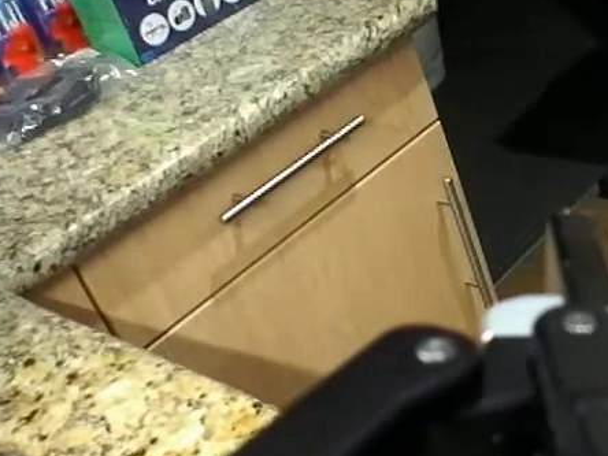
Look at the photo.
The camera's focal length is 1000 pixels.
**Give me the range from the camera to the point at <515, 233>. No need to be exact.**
210 centimeters

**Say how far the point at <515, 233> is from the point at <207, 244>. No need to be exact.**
122 centimeters

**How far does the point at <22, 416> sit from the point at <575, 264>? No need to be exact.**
58 centimeters

